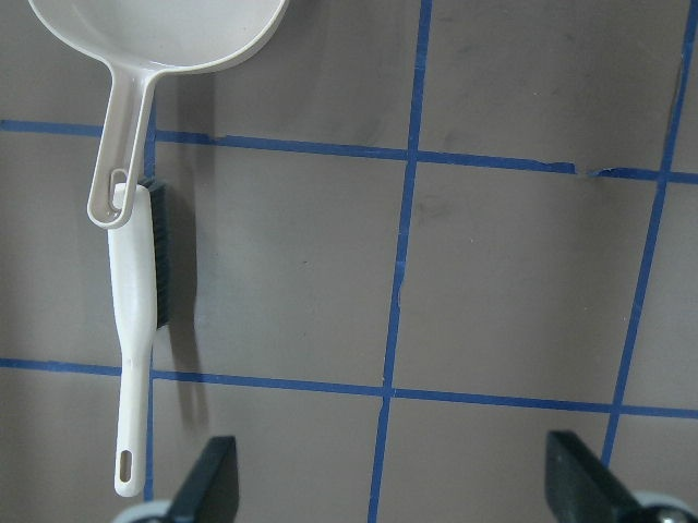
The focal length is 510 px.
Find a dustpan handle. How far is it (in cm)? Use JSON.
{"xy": [120, 157], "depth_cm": 40.2}
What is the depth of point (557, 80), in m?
0.463
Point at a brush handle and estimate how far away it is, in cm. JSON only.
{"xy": [132, 251], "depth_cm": 43.8}
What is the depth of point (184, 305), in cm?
50.7
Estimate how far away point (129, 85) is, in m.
0.403
